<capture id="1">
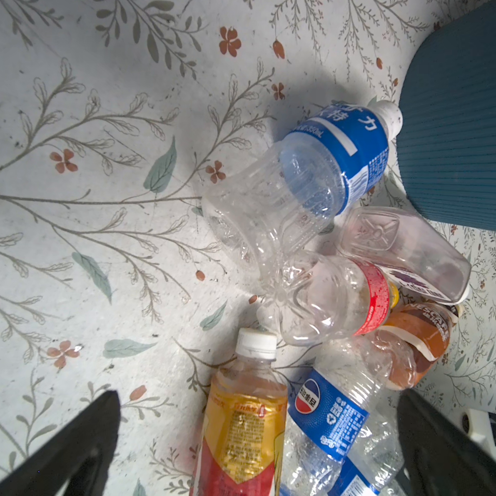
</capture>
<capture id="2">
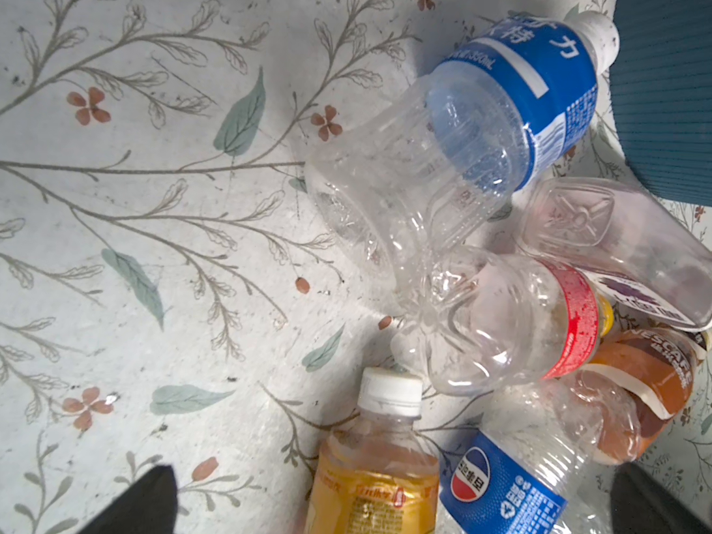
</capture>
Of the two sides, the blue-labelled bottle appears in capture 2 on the right.
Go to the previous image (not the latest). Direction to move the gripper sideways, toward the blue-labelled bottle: right.
